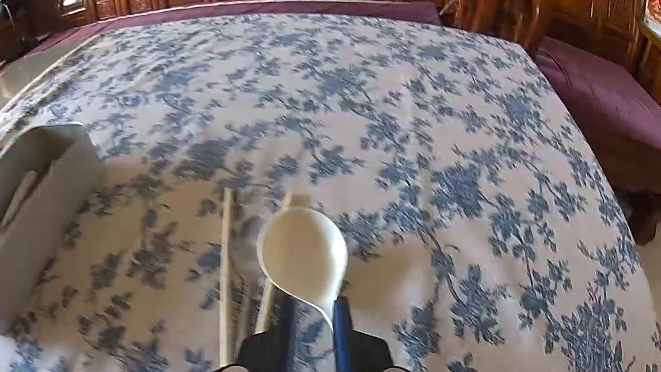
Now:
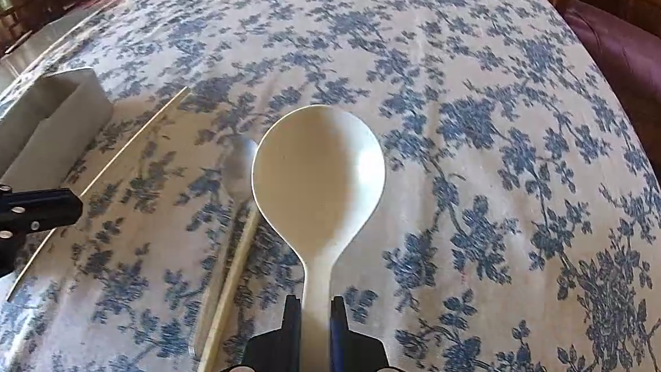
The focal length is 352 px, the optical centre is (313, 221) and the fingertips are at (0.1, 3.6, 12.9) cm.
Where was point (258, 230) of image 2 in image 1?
[275, 309]
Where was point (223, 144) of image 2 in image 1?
[227, 216]
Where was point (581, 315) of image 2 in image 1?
[565, 364]
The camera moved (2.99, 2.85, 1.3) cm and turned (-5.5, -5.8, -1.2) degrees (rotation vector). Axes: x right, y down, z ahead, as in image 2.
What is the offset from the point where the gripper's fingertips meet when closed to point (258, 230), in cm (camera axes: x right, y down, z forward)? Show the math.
Same point in image 1: (275, 309)
Lens distortion: small
Corrected for the turn = (275, 309) rotated by (5.5, 5.8, 1.2) degrees = (310, 273)
Disparity in x = 310 - 258 = 52 px
Pixels from centre = 310 - 313 = -3 px
Depth = (focal length · move right - pixels from centre · move ahead) / disparity = (352 · 2.99 - (-3) · 1.3) / 52 = (1052.48 - (-3.9)) / 52 = 1056.38 / 52 = 20.3 cm
Right of the camera = (x - centre x) · depth / focal length = (258 - 313) · 20.3 / 352 = -3.2 cm
Down from the camera = (y - centre y) · depth / focal length = (230 - 221) · 20.3 / 352 = 0.5 cm
Offset = (right, down, depth) - fingertips = (-3.2, 0.5, 20.3) - (0.1, 3.6, 12.9) = (-3.3, -3.1, 7.4) cm
Between the fingers? no
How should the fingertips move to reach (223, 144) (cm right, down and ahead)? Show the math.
Same point in image 1: (227, 216)
Lens distortion: small
Corrected for the turn = (227, 216) rotated by (5.5, 5.8, 1.2) degrees = (264, 181)
Disparity in x = 264 - 223 = 41 px
Pixels from centre = 264 - 313 = -49 px
Depth = (focal length · move right - pixels from centre · move ahead) / disparity = (352 · 2.99 - (-49) · 1.3) / 41 = (1052.48 - (-63.7)) / 41 = 1116.18 / 41 = 27.2 cm
Right of the camera ≈ -7.2 cm
Down from the camera ≈ -6.2 cm
Offset = (right, down, depth) - fingertips = (-7.2, -6.2, 27.2) - (0.1, 3.6, 12.9) = (-7.3, -9.8, 14.3) cm
Between the fingers? no
